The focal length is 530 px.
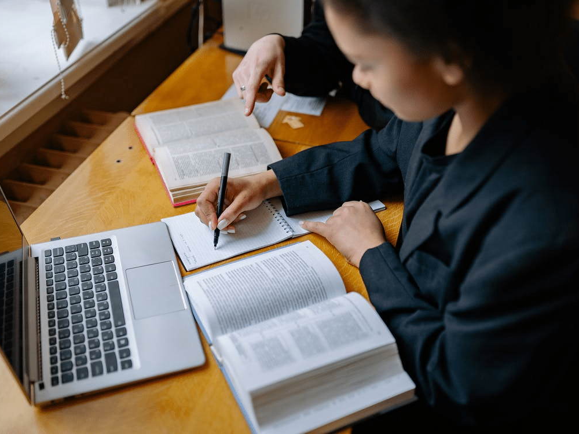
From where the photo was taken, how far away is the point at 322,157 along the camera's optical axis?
1.06 m

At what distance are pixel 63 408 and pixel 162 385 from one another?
12 centimetres

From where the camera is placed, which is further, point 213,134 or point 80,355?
point 213,134

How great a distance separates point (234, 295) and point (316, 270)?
5.4 inches

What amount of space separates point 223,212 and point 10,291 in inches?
14.2

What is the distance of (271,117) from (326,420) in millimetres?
845

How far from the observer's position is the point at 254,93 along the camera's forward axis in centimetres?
115

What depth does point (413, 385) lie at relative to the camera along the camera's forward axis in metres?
0.68

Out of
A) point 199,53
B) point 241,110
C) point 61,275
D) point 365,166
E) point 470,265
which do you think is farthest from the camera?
point 199,53

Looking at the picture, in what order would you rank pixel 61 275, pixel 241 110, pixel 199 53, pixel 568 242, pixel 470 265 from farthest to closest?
pixel 199 53 > pixel 241 110 > pixel 61 275 > pixel 470 265 > pixel 568 242

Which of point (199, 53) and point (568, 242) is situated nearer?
point (568, 242)

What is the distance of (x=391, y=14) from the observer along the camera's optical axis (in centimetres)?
53

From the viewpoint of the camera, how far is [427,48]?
54 cm

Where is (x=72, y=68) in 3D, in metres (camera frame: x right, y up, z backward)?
(-0.59, 0.40, -1.44)

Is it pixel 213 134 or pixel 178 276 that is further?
pixel 213 134

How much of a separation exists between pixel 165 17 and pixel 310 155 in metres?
1.21

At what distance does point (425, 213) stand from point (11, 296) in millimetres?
572

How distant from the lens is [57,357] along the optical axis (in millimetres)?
713

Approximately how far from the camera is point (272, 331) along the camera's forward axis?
0.70m

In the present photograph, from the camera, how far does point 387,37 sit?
556 millimetres

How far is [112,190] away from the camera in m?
1.07

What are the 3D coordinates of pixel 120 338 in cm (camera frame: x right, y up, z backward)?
(-24, -17, -74)

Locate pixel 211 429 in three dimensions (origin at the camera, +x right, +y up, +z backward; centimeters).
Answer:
(-10, -27, -66)
